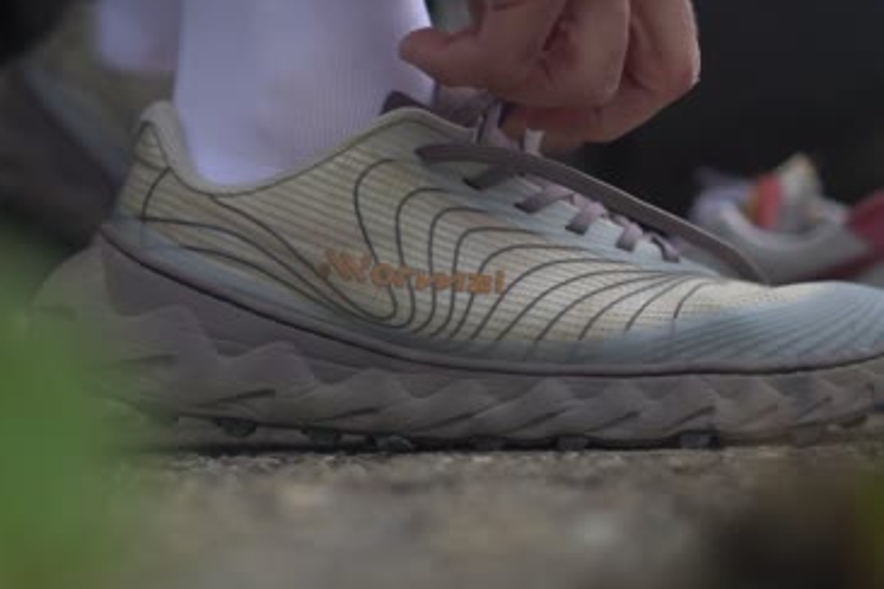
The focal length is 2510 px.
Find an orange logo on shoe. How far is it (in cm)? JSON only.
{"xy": [406, 276], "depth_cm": 79.7}
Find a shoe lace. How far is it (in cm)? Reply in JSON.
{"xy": [573, 191], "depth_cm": 82.4}
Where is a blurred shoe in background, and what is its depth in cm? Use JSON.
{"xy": [51, 126], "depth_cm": 114.5}
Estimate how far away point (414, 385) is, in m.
0.798
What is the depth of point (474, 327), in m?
0.801
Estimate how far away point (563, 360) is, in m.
0.806
